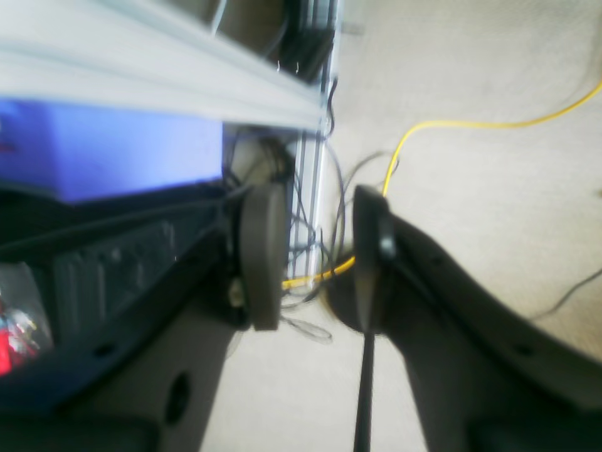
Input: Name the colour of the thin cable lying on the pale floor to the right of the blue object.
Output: Yellow.
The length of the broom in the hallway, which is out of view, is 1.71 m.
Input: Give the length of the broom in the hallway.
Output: 1.71 m.
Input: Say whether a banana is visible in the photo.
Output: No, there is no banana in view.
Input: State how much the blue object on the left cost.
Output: I can't tell its price from the photo.
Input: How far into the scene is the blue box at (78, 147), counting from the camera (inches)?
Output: 6.3 inches
